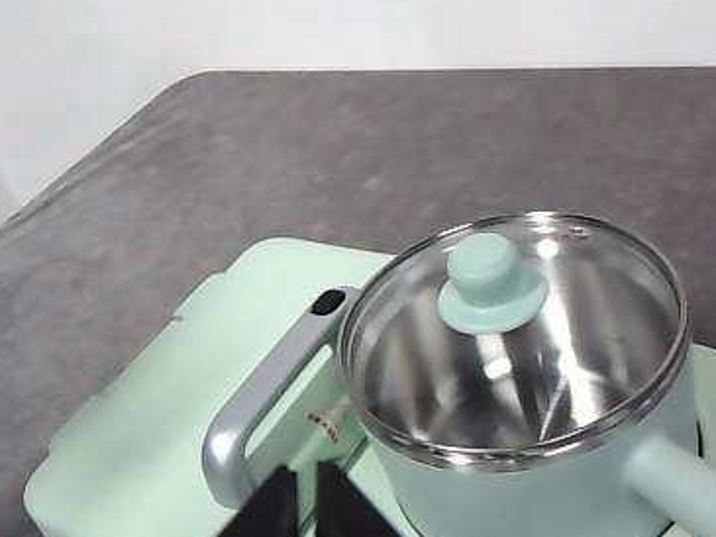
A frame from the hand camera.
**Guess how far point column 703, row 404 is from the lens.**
45.8 cm

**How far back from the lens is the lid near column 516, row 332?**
41.3 cm

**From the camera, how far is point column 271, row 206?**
83.3 cm

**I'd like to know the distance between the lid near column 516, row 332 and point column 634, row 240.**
7.1 cm

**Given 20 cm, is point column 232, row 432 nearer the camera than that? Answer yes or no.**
No

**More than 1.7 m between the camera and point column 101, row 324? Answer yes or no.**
No

